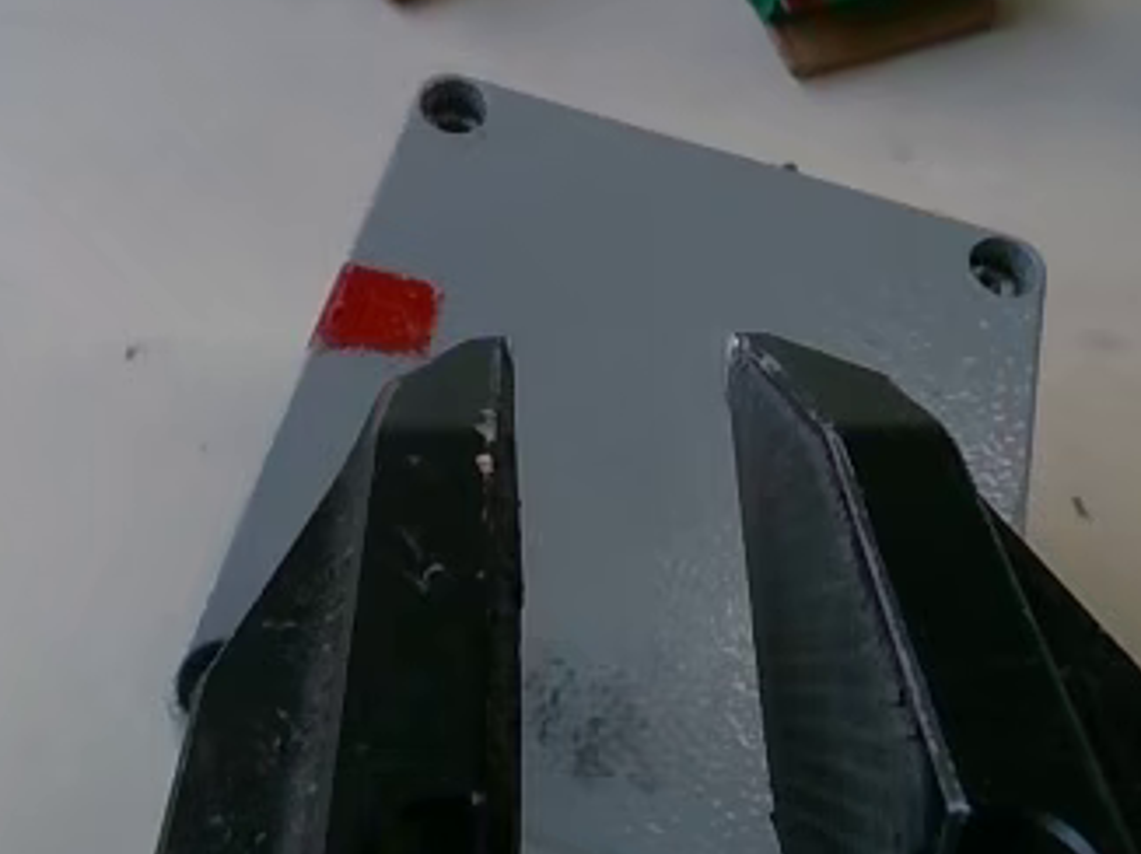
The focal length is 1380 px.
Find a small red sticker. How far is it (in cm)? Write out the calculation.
Position in the image: (383, 309)
Edge pixels: (326, 302), (431, 329)
Span in the image = √((431 - 326)² + (329 - 302)²) = 108 px
Real span ≈ 1.1 cm
Distance from the camera = focal length · real span / span in the image = 1380 · 1.1 / 108 = 14.1 cm
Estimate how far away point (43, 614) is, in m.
0.172
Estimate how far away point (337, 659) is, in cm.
6.5
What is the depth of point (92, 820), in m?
0.159
